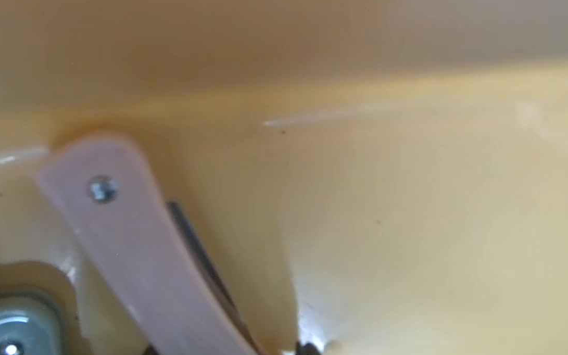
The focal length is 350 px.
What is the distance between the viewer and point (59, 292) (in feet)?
0.262

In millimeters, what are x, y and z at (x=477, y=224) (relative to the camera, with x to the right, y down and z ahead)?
(52, 12, 107)

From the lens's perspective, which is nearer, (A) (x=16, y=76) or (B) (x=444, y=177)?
(A) (x=16, y=76)

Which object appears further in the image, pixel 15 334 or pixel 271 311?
pixel 271 311

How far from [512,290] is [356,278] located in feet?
0.167

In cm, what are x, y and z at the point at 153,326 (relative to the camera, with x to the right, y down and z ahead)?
(-3.1, 3.3, 8.0)

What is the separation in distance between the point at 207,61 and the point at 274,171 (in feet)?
0.096

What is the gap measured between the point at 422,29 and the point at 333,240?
0.053m

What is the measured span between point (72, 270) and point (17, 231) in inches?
0.60

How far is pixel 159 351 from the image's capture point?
8.3 centimetres

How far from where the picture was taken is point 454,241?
107mm

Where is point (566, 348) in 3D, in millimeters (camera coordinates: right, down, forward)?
(89, 51, 132)

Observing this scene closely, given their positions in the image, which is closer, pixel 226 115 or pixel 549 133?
pixel 226 115

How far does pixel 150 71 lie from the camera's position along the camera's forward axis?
0.074 meters

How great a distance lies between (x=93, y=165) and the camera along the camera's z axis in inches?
2.69

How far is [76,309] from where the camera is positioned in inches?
3.26

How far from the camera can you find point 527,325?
12.4 cm

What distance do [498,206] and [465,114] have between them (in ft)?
0.092

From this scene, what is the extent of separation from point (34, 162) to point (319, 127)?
0.067 meters

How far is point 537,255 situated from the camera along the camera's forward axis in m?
0.117

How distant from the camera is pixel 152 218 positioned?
74 mm
